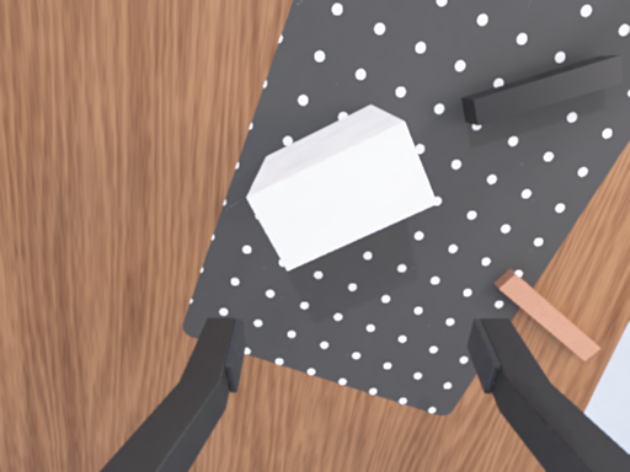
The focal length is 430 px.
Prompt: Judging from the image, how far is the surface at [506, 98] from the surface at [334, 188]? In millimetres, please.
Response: 154mm

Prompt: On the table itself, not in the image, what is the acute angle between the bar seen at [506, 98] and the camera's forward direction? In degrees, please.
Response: 76°

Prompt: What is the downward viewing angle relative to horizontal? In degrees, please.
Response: 69°

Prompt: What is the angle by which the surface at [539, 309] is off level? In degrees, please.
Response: 0°

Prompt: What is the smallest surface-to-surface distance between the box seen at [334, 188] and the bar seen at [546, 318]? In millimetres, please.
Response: 138mm

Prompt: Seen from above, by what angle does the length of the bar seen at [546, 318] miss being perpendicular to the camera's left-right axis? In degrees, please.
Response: 48°

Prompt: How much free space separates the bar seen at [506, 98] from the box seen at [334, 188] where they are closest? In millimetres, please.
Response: 58mm

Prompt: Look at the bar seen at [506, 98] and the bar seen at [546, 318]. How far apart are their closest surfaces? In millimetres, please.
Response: 130mm

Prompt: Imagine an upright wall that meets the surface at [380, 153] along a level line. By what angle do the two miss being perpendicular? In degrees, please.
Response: 0°

